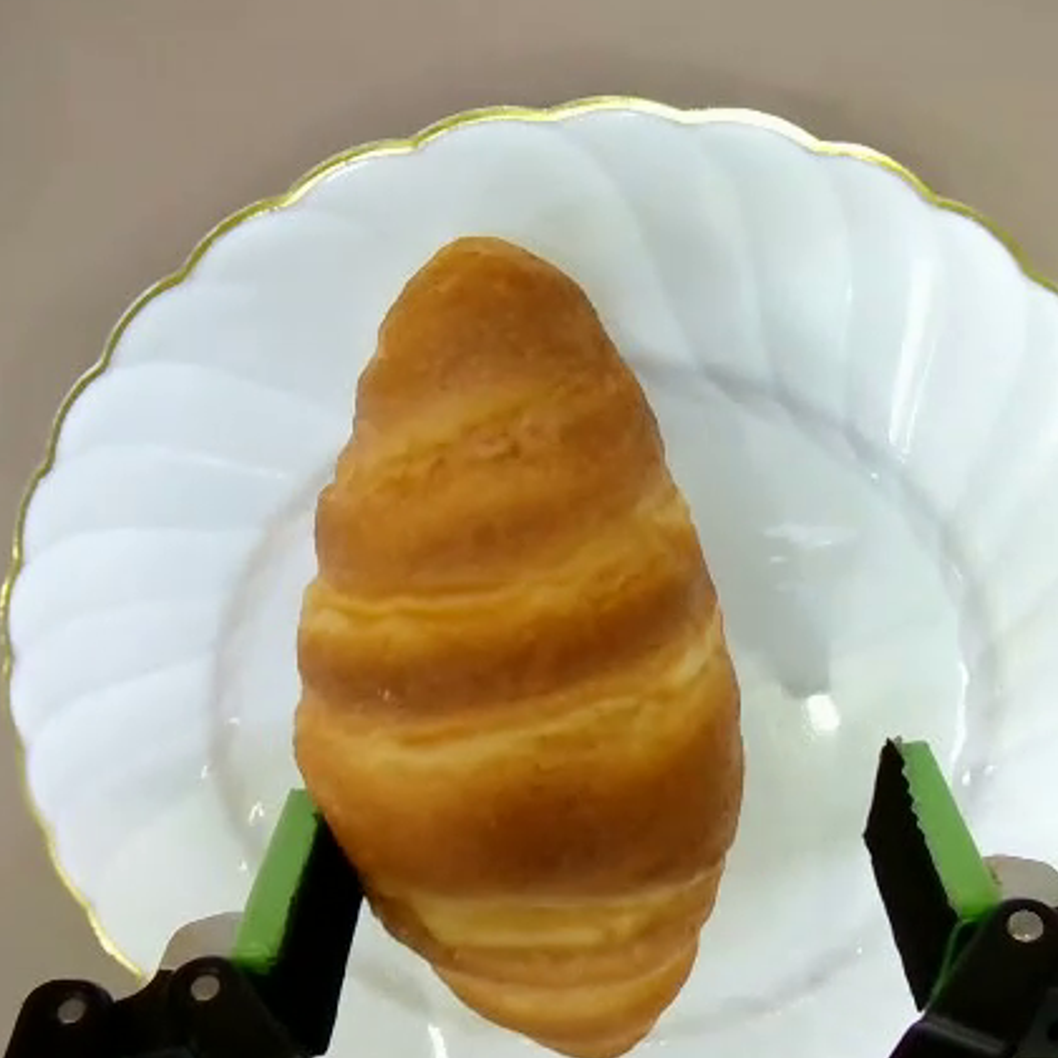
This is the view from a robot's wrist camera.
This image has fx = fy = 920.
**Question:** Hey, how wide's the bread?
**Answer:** 5.7 cm.

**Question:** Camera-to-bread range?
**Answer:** 11.0 cm.

